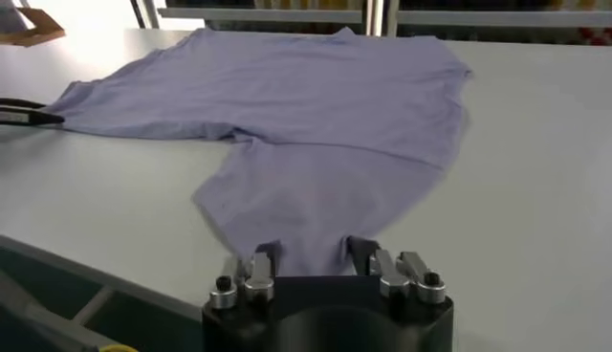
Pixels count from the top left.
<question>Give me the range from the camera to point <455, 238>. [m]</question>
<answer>About 0.250 meters from the camera.</answer>
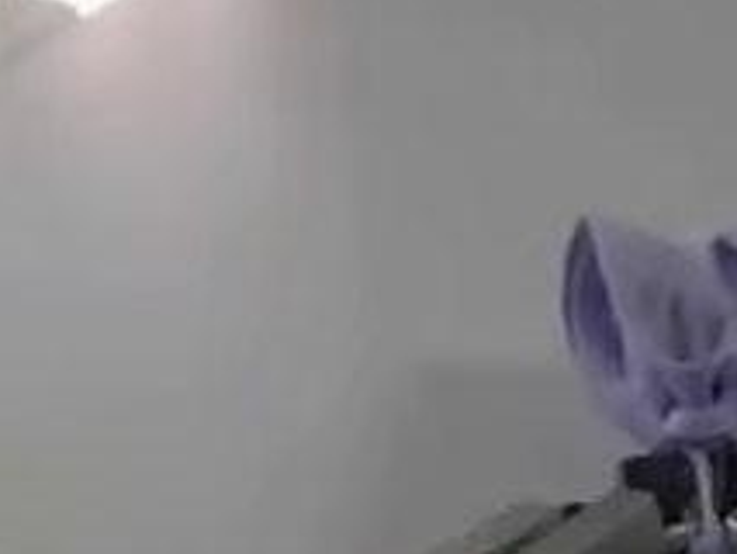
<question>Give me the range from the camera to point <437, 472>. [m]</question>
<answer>About 0.282 meters from the camera.</answer>
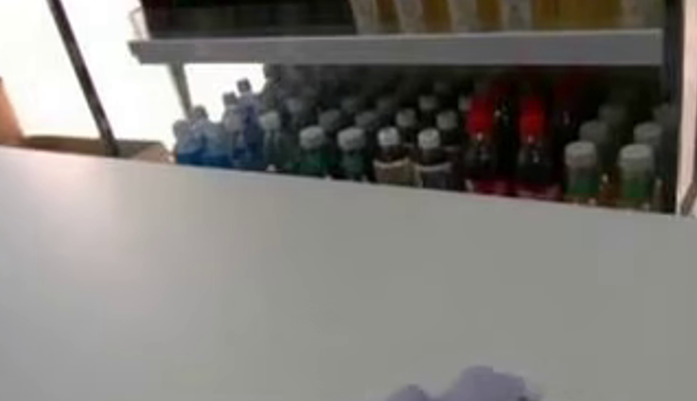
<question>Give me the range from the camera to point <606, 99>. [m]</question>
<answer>About 1.016 meters from the camera.</answer>
